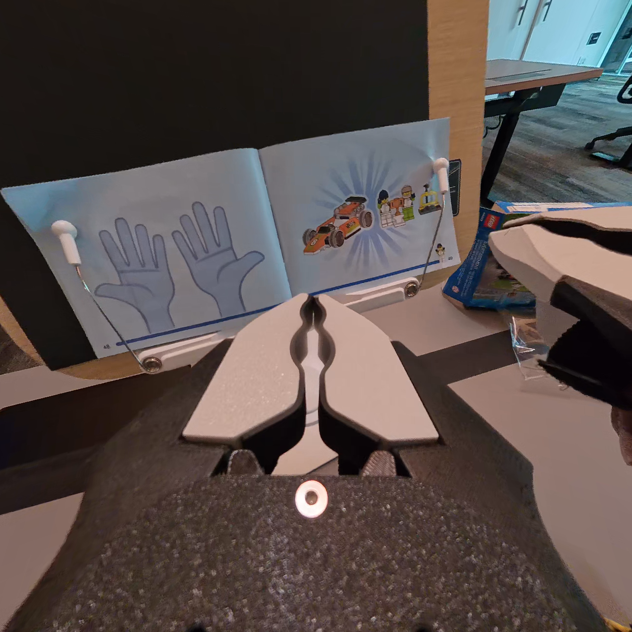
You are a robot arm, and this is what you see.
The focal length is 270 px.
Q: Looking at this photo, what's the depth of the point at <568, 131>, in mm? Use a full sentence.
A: The point at <568, 131> is at a depth of 2855 millimeters.
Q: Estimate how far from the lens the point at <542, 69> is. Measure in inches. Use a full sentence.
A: In camera coordinates, the point at <542, 69> has a depth of 55.7 inches.
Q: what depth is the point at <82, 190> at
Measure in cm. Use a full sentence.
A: The point at <82, 190> appears at a camera distance of 14.5 centimeters.
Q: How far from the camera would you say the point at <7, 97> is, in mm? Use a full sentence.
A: Looking through the camera, the point at <7, 97> is about 127 millimeters away.
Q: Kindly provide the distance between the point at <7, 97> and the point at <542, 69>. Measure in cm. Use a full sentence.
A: Between the point at <7, 97> and the point at <542, 69>, the distance is 222.8 centimeters.
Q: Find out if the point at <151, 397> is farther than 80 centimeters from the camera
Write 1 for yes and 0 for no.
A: 0
